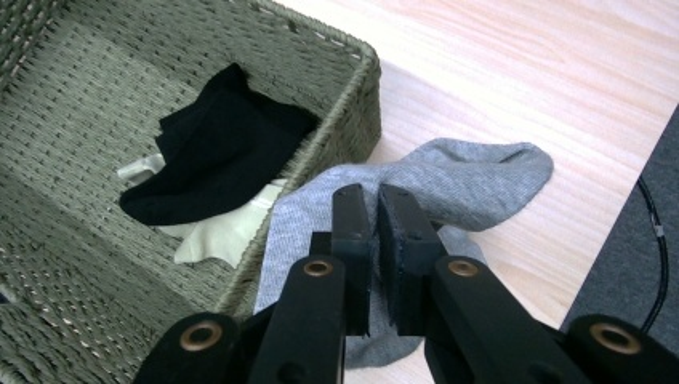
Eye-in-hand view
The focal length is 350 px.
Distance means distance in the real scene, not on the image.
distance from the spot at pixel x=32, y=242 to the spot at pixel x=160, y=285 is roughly 5.6 inches
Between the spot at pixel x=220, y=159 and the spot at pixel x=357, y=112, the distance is 5.1 inches.
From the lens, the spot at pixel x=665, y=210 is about 32.7 inches away.
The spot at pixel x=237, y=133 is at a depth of 11.3 inches.
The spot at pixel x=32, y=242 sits 13.0 inches from the camera.
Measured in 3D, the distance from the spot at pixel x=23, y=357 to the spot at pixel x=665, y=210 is 45.5 inches.
